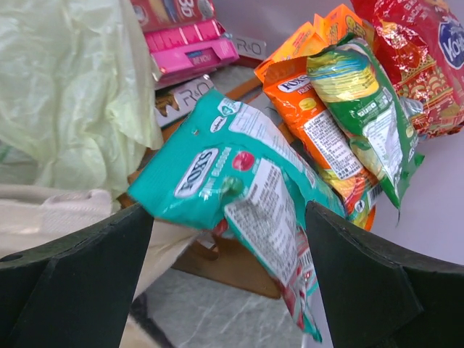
Which vertical line of a 3x3 composition grid lies closer to the green packet at pixel (350, 81): right or left?
right

Using the usual image convention with the origin at the top-left corner, which has a smaller row index: the big red snack packet at pixel (419, 35) or the orange packet at pixel (291, 92)?
the big red snack packet

If a sheet were pulled sideways across the picture so it covered the big red snack packet at pixel (419, 35) before the orange packet at pixel (291, 92), which side would it come from, left or right?
right

Which way would a fan aimed from the orange packet at pixel (291, 92) at the big red snack packet at pixel (419, 35) push the air, left or right as seen by the camera?
right

